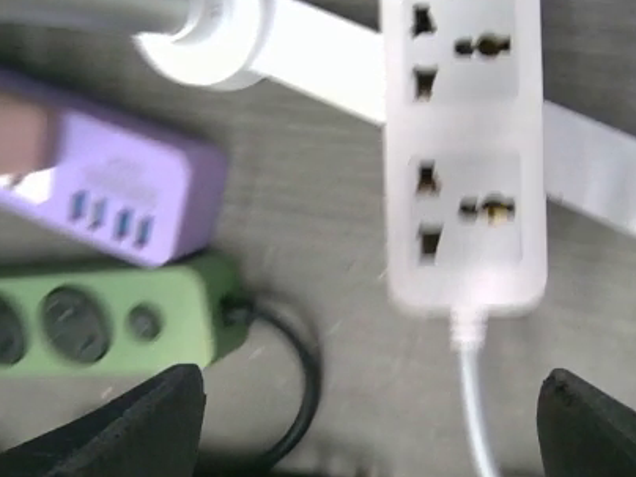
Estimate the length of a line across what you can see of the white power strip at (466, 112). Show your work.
Physical span ≈ 4.7 cm
Opposite edges: (386, 115), (541, 111)
Span in the image = √((541 − 386)² + (115 − 111)²) = 155 px
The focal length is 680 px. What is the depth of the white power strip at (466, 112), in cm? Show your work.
Distance = focal length × physical span ÷ span in the image = 680 × 4.7 ÷ 155 = 20.6 cm
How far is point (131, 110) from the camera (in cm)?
29.5
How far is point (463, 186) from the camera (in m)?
0.206
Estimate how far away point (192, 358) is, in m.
0.285
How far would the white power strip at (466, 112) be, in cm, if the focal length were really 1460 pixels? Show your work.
Distance = focal length × physical span ÷ span in the image = 1460 × 4.7 ÷ 155 = 44.3 cm
